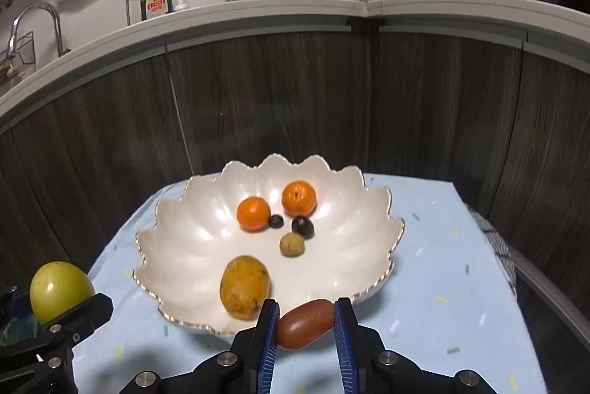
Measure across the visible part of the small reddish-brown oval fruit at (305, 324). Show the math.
Physical size ≈ 1.6 cm
Endpoints: (297, 307), (314, 341)
Apparent size = √((314 - 297)² + (341 - 307)²) = 38 px
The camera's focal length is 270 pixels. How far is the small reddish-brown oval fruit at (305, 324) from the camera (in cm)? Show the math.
Distance from the camera = focal length × physical size / apparent size = 270 × 1.6 / 38 = 11.4 cm
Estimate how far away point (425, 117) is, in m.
0.465
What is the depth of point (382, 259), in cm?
24.4
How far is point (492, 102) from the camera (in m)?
0.312
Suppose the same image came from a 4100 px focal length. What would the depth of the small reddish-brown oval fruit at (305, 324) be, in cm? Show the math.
Distance from the camera = focal length × physical size / apparent size = 4100 × 1.6 / 38 = 172.6 cm
